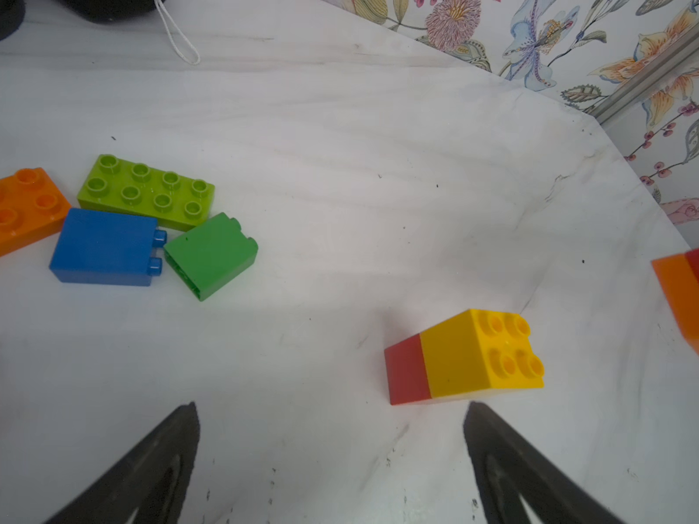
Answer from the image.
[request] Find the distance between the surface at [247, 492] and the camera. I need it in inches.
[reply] 5.3 in or so.
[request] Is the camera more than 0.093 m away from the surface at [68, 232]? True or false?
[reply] true
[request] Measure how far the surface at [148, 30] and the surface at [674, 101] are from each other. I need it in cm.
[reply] 90.6 cm or so.
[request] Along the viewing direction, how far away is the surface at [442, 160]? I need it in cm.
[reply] 32.8 cm from the camera.
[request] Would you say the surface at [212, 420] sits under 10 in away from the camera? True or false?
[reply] true
